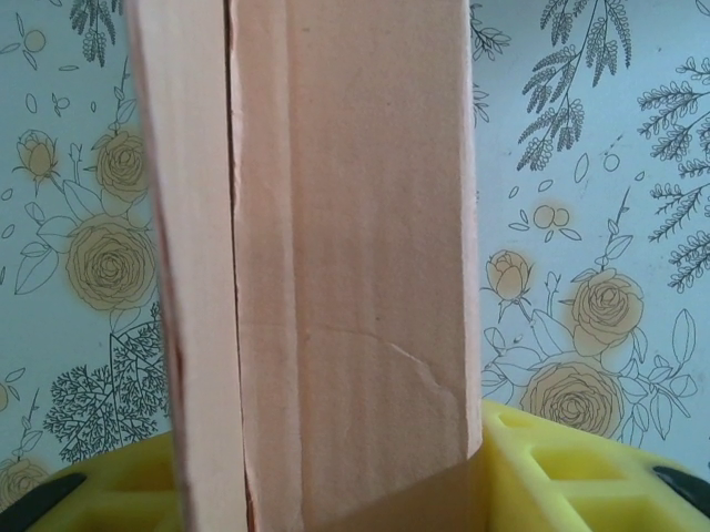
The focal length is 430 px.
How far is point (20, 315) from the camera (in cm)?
18.3
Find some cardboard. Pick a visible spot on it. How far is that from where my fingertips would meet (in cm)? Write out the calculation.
Where the fingertips would meet: at (367, 424), depth ≈ 9.4 cm
Cardboard: at (356, 188), depth ≈ 6.4 cm
Forward = object depth − fingertip depth = 6.4 − 9.4 = -3.0 cm
Right of the fingertips ≈ -0.2 cm
Down from the fingertips ≈ -4.6 cm
Distance = √(forward² + right² + down²) = √((-3.0)² + (-0.2)² + (-4.6)²) = 5.5 cm
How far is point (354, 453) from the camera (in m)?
0.07
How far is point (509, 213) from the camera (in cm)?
16.7
